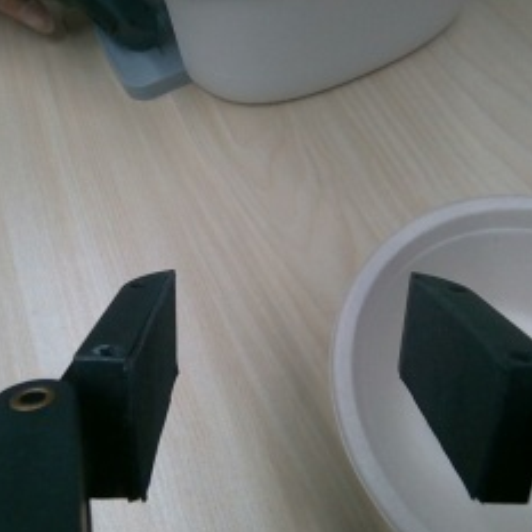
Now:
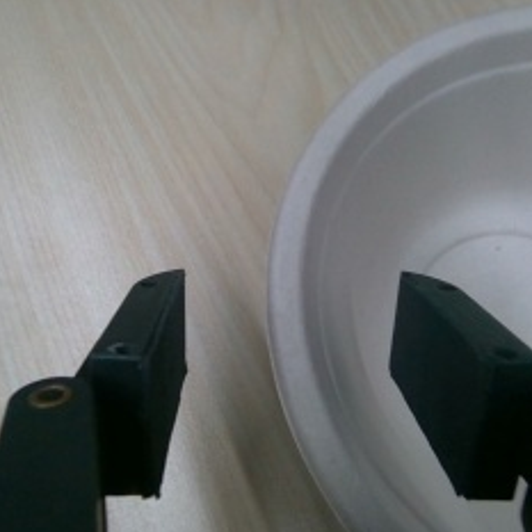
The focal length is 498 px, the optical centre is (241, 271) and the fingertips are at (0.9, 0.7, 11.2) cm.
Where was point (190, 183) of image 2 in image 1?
[262, 298]
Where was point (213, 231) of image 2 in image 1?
[281, 333]
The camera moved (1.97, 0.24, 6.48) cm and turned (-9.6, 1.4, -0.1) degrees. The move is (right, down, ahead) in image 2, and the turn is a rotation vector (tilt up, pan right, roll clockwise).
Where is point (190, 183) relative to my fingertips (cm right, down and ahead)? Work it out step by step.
Match in image 1: (262, 298)
Lens distortion: small
Without the rotation = (262, 298) rotated by (9.6, -1.4, 0.1) degrees = (250, 214)
Parallax in x = 250 − 190 = 60 px
Pixels from centre = 250 − 241 = 9 px
Depth = (focal length × move right − pixels from centre × move ahead) ÷ parallax = (498 × 1.97 − 9 × 6.48) ÷ 60 = (981.06 − 58.32) ÷ 60 = 922.74 ÷ 60 = 15.4 cm
Right of the camera = (x − centre x) × depth ÷ focal length = (190 − 241) × 15.4 ÷ 498 = -1.6 cm
Down from the camera = (y − centre y) × depth ÷ focal length = (183 − 271) × 15.4 ÷ 498 = -2.7 cm
From the fingertips = (right, down, depth) − fingertips = (-1.6, -2.7, 15.4) − (0.9, 0.7, 11.2) = (-2.5, -3.4, 4.2) cm
Between the fingers? no
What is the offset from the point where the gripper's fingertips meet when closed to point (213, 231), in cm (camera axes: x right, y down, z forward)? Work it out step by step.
Match in image 1: (281, 333)
Lens distortion: small
Without the rotation = (281, 333) rotated by (9.6, -1.4, 0.1) degrees = (268, 249)
Parallax in x = 268 − 213 = 55 px
Pixels from centre = 268 − 241 = 27 px
Depth = (focal length × move right − pixels from centre × move ahead) ÷ parallax = (498 × 1.97 − 27 × 6.48) ÷ 55 = (981.06 − 174.96) ÷ 55 = 806.1 ÷ 55 = 14.7 cm
Right of the camera = (x − centre x) × depth ÷ focal length = (213 − 241) × 14.7 ÷ 498 = -0.8 cm
Down from the camera = (y − centre y) × depth ÷ focal length = (231 − 271) × 14.7 ÷ 498 = -1.2 cm
From the fingertips = (right, down, depth) − fingertips = (-0.8, -1.2, 14.7) − (0.9, 0.7, 11.2) = (-1.7, -1.9, 3.5) cm
Between the fingers? no
